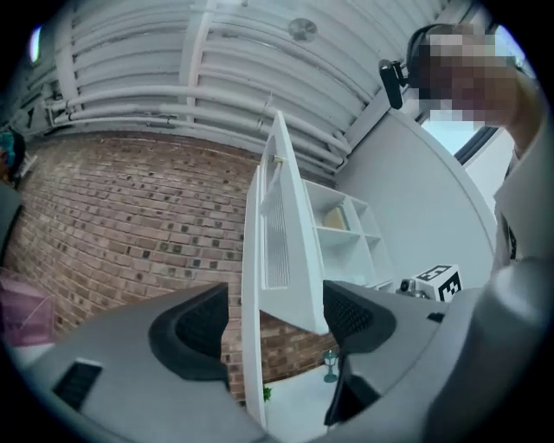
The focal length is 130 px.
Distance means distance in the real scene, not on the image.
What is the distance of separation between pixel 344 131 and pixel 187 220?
1966 mm

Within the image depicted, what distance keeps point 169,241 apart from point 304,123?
53.64 inches

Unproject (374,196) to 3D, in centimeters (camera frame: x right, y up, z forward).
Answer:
(101.7, 23.3, 116.9)

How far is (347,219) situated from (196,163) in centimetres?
126.0

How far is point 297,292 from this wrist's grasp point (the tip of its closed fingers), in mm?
47

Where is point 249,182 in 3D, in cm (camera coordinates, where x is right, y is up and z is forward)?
(-22.3, 30.8, 104.9)

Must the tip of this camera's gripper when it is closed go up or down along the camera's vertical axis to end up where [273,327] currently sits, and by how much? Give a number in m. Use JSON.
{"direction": "down", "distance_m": 0.560}

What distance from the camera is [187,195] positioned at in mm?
764

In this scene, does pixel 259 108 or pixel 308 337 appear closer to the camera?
pixel 308 337

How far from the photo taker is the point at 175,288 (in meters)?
0.504

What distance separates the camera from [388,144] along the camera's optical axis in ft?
3.325

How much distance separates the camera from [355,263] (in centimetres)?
78.9

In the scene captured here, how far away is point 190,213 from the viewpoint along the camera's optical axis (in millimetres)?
719

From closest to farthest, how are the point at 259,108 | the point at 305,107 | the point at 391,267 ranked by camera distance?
the point at 391,267, the point at 259,108, the point at 305,107

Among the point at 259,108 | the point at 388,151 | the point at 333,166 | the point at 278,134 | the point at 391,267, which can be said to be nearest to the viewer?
the point at 278,134

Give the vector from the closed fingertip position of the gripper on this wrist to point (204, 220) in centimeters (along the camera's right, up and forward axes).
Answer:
(-44.5, 4.7, 62.8)

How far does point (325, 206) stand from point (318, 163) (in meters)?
0.656

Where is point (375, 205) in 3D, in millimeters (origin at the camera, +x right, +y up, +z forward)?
(1011, 140, 1154)

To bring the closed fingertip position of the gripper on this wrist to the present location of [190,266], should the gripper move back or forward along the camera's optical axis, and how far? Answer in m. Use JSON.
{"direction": "forward", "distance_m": 0.475}

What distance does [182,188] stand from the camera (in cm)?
77.4

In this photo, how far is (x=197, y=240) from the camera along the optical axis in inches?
26.22

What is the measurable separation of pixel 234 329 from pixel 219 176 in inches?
39.57

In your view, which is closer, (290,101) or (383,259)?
(383,259)

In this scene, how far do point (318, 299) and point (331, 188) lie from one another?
1.671 m

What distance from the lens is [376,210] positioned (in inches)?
44.46

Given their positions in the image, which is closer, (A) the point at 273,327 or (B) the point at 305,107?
(A) the point at 273,327

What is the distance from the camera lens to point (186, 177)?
0.825 metres
